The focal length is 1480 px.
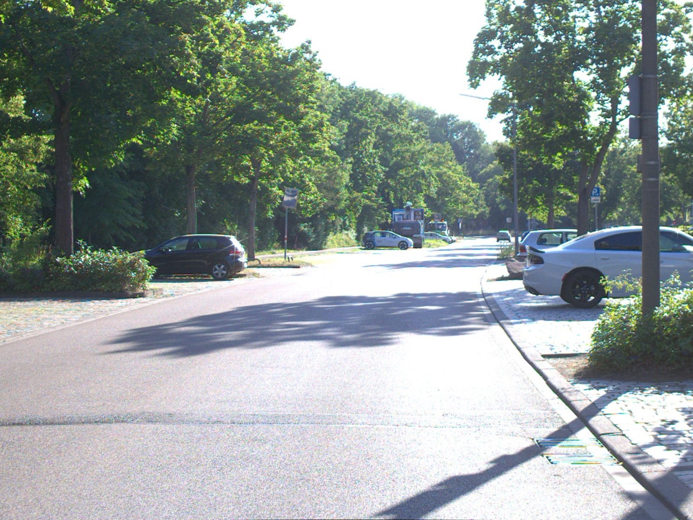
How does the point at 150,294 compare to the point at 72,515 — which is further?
the point at 150,294

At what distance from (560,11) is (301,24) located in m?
10.7

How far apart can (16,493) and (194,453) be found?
2.00 m

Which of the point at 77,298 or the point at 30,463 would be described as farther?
the point at 77,298

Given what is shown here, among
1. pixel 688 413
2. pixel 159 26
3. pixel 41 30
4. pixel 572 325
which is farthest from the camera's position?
pixel 41 30

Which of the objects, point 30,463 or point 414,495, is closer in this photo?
point 414,495

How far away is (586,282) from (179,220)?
49169 millimetres

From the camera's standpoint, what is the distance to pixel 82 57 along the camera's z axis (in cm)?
3645

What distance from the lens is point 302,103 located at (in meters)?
53.7

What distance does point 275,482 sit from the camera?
31.0 ft

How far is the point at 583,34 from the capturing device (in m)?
42.4

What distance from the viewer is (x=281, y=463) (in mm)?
10217

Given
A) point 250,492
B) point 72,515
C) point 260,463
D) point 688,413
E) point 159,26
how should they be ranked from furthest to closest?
point 159,26 > point 688,413 > point 260,463 > point 250,492 > point 72,515

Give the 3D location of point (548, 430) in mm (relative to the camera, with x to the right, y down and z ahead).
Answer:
(1646, 1375, 12055)

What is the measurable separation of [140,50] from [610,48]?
14.8 metres

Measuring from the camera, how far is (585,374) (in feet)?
52.6

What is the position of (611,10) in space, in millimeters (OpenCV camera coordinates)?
(7530, -7041, 42084)

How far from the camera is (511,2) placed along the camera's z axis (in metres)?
44.1

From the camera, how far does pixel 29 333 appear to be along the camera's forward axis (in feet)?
78.3

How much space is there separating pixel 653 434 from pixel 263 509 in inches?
162

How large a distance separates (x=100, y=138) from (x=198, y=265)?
1261 cm

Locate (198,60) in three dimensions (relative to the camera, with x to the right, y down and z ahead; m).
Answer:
(-3.41, -4.55, 34.15)

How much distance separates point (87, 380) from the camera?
628 inches
